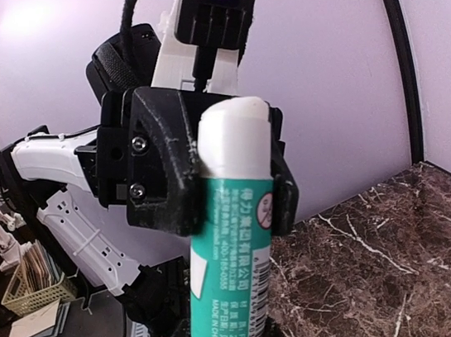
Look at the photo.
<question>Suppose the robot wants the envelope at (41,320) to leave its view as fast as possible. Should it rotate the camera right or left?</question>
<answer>right</answer>
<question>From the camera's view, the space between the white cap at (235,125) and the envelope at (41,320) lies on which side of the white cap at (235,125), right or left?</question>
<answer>left</answer>
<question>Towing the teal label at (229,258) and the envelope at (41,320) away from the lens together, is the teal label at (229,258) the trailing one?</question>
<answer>yes</answer>
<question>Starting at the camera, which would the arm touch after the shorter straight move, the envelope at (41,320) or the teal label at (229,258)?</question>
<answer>the teal label</answer>
